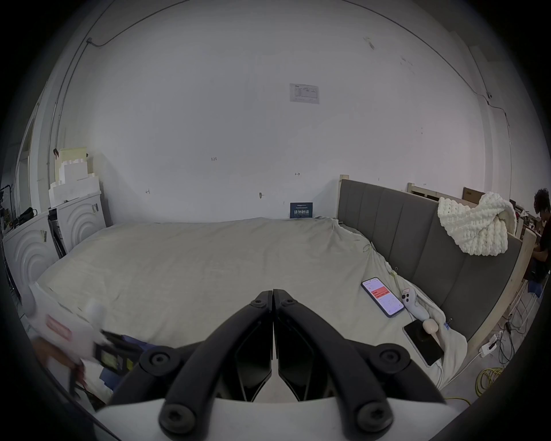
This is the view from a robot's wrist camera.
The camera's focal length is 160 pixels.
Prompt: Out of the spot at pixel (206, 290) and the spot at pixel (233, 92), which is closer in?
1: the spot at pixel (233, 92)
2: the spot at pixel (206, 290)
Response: 2

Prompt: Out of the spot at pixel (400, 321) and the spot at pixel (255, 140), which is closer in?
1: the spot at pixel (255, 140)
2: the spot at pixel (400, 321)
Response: 2

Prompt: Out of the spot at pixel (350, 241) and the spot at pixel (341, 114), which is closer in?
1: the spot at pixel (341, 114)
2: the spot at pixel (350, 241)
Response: 2

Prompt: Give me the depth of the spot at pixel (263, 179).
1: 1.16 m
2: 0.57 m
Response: 1

